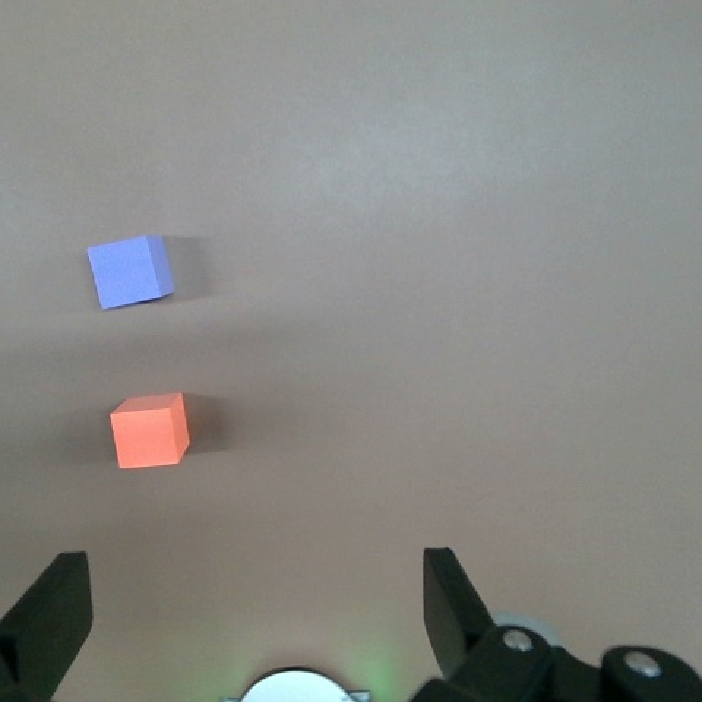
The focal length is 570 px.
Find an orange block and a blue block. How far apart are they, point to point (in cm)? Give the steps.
Orange block: at (149, 424), depth ≈ 57.3 cm
Blue block: at (130, 269), depth ≈ 54.0 cm
Offset across the image ≈ 15.3 cm
Depth offset = 57.3 − 54.0 = 3.3 cm
Distance = √(offset across the image² + depth offset²) = √(15.3² + 3.3²) = 15.7 cm
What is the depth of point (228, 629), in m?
0.69
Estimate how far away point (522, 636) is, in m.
0.10
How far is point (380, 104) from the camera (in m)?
0.56
